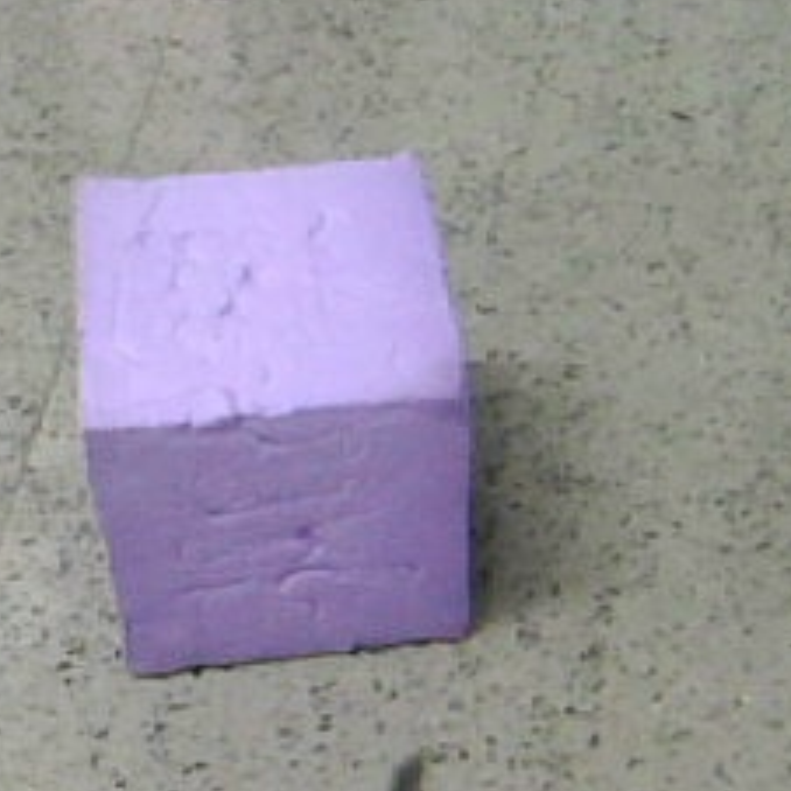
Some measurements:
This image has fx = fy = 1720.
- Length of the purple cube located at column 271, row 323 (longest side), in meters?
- 0.081m
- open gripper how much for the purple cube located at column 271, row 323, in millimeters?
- 56mm
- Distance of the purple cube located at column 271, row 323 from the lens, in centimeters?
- 26.3cm
